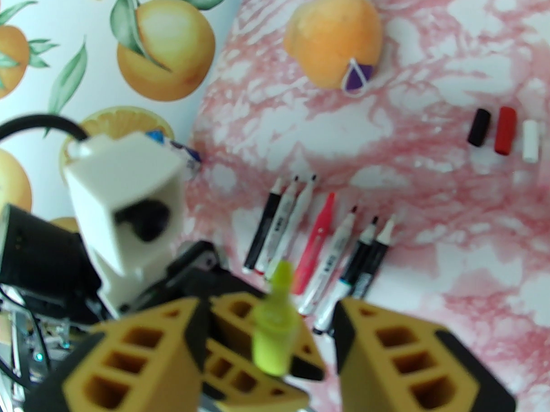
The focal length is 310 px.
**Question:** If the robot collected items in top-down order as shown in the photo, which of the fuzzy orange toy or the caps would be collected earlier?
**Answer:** the fuzzy orange toy

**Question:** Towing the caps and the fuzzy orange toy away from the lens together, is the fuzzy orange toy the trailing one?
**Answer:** no

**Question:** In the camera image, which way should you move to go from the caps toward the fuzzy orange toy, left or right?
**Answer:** left

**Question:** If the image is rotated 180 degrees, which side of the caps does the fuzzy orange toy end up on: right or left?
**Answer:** right

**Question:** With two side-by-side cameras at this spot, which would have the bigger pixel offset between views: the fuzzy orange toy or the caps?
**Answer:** the caps

